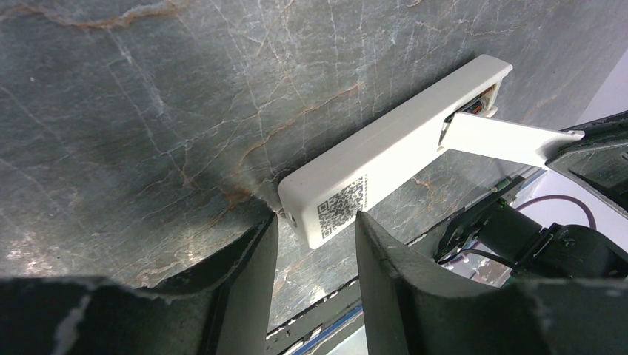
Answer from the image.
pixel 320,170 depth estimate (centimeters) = 14
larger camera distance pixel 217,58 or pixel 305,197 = pixel 305,197
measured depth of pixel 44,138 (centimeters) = 8
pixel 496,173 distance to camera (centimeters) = 38
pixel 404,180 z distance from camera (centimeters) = 17
